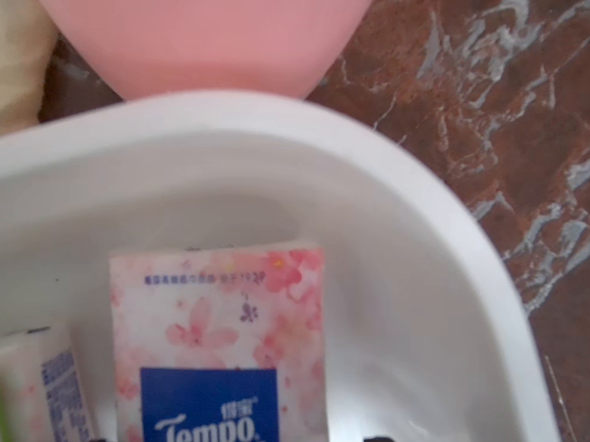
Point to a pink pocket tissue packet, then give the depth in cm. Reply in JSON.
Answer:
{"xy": [220, 373], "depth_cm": 8.8}

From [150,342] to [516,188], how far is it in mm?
120

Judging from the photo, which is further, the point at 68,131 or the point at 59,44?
the point at 59,44

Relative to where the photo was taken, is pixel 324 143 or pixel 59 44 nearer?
pixel 324 143

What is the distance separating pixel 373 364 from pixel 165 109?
0.286 ft

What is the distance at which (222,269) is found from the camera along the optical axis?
9.0 centimetres

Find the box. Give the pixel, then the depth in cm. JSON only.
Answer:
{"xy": [102, 145], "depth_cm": 5.7}

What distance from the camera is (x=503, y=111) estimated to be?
5.44 inches

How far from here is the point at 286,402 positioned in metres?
0.090

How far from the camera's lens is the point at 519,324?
6.6 cm

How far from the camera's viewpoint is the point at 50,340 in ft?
0.310

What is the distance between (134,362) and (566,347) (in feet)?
0.440

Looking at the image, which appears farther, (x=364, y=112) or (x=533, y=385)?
(x=364, y=112)

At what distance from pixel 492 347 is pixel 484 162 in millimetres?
84

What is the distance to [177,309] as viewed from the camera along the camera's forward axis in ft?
0.290

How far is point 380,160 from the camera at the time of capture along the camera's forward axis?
0.208 feet

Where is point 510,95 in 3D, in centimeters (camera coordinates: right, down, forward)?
(6.6, -3.7, 13.9)

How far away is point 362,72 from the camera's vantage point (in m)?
0.131

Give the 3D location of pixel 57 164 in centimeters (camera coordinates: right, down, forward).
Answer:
(-3.6, -0.8, 5.6)
